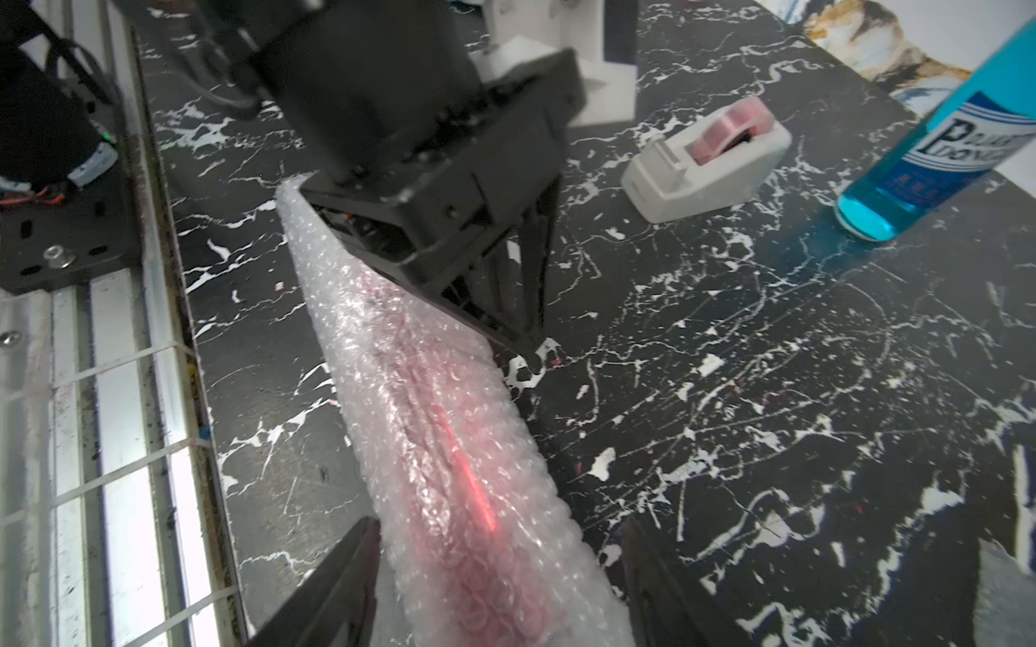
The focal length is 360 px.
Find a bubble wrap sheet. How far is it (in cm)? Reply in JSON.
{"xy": [502, 578], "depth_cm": 14.6}
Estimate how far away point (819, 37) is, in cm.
46.8
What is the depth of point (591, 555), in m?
0.159
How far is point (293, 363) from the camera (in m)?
0.217
